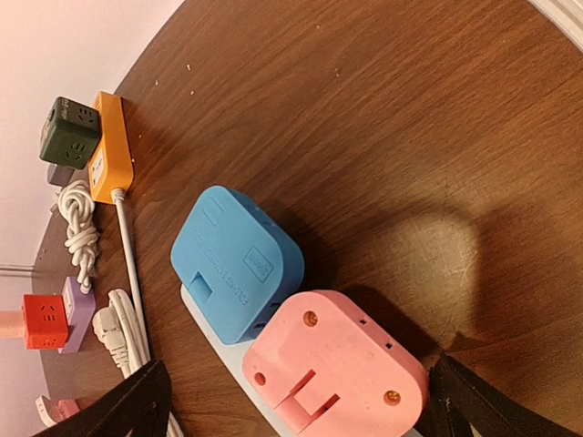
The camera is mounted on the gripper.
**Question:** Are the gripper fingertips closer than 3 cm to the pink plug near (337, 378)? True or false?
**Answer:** True.

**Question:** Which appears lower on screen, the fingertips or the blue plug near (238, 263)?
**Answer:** The fingertips.

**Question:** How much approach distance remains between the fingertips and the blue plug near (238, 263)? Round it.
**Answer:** 5 cm.

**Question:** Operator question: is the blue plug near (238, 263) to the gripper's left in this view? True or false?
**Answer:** True.

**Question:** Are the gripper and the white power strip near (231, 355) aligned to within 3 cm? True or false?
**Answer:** False.

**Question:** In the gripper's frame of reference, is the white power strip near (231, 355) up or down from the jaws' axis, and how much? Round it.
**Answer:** Down: 4 cm.

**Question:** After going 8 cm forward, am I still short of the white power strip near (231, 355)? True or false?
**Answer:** False.

